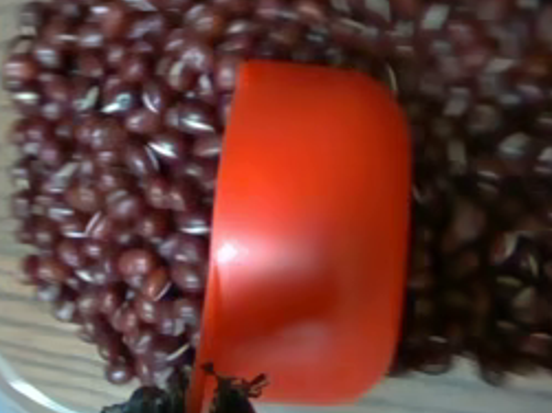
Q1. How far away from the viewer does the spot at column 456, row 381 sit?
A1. 19.9 cm.

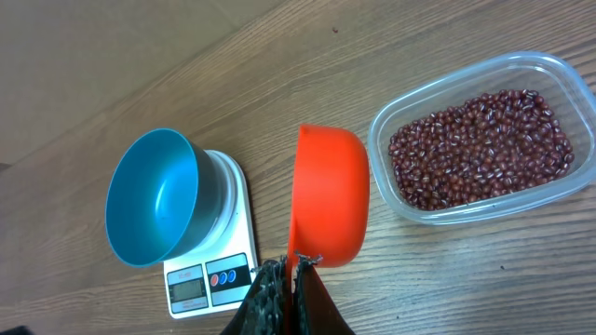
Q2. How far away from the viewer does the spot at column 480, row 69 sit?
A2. 24.5 cm.

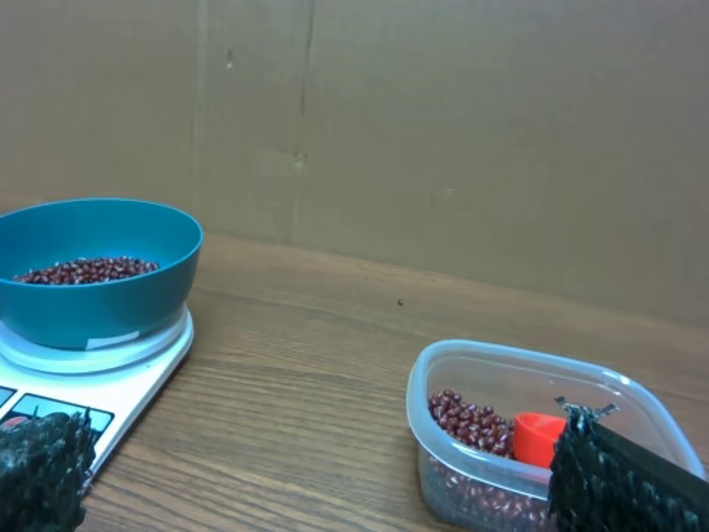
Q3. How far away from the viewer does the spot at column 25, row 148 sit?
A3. 66.0 cm.

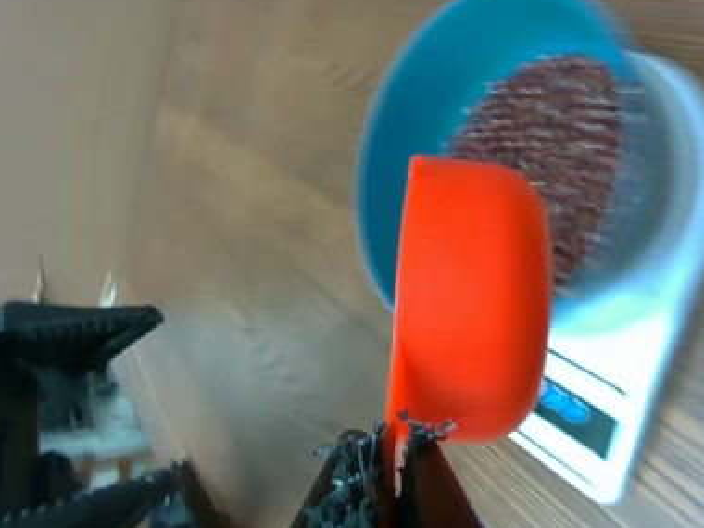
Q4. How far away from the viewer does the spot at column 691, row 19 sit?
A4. 28.9 cm.

